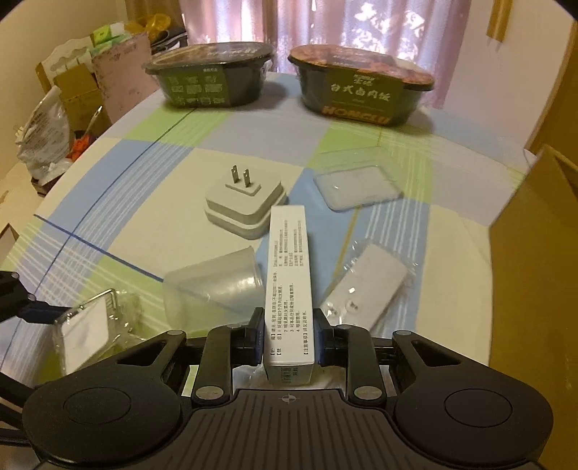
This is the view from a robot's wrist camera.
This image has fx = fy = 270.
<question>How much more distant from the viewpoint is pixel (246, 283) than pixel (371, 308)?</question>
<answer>3.0 cm</answer>
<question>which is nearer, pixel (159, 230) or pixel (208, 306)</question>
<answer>pixel (208, 306)</answer>
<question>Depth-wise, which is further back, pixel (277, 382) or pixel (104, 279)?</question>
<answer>pixel (104, 279)</answer>
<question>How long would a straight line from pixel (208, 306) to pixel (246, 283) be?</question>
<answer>3.6 cm</answer>
